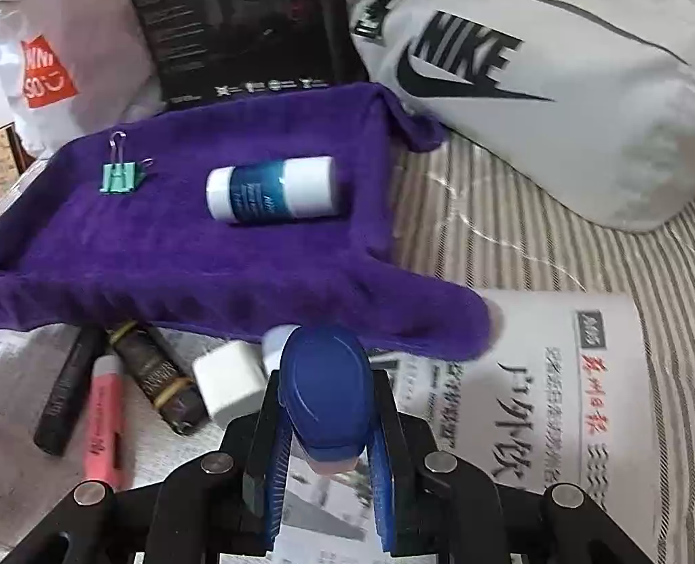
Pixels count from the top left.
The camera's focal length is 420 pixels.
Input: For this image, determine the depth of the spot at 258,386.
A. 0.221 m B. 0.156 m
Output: B
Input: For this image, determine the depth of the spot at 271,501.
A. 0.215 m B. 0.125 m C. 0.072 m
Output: C
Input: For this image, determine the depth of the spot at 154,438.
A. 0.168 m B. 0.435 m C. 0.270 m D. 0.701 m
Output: A
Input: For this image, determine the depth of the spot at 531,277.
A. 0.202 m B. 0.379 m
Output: A
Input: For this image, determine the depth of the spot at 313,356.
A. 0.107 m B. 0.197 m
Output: A
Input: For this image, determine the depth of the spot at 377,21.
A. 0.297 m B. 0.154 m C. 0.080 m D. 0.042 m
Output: A
